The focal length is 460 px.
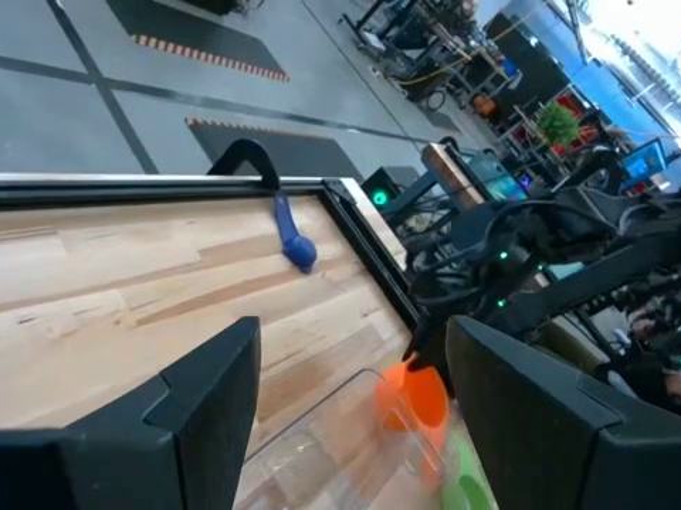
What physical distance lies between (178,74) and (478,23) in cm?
397.2

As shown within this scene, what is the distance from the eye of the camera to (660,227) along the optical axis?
0.532 meters

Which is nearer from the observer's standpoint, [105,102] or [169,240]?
[169,240]

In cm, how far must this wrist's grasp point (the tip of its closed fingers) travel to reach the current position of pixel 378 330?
60.6

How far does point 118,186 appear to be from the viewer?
1.599ft

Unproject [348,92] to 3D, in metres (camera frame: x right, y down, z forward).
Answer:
(0.069, -1.575, 4.470)

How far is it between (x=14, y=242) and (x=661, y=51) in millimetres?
5672

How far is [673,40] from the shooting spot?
4467mm

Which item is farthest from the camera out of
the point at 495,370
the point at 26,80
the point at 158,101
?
the point at 158,101

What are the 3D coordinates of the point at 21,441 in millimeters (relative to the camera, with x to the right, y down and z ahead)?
(-24, 14, 34)

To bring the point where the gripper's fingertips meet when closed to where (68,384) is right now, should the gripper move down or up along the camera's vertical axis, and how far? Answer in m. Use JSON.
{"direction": "down", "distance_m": 0.081}

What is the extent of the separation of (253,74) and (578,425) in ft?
11.415

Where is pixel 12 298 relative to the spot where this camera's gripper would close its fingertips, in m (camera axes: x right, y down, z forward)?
(-0.268, 0.015, 0.242)

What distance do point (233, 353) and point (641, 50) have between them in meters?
5.761

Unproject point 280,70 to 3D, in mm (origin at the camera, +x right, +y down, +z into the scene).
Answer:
(-485, -1477, 3649)

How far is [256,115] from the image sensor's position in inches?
112.98

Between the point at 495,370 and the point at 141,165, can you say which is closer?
the point at 495,370

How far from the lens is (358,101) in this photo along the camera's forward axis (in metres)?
4.531

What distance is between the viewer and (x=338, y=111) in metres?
3.969

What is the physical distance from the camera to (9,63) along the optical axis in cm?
169.1

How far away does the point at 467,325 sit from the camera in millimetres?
101

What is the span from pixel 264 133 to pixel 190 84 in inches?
19.74

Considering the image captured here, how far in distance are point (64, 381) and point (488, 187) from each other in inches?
70.81

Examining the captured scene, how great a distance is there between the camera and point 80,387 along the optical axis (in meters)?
0.349

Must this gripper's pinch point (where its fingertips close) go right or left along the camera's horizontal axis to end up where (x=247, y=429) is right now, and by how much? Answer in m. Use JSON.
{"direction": "left", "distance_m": 0.023}

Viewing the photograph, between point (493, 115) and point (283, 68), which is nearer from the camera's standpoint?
point (283, 68)

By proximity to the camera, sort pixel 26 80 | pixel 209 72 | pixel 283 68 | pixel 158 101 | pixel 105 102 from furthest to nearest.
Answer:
1. pixel 283 68
2. pixel 209 72
3. pixel 158 101
4. pixel 105 102
5. pixel 26 80
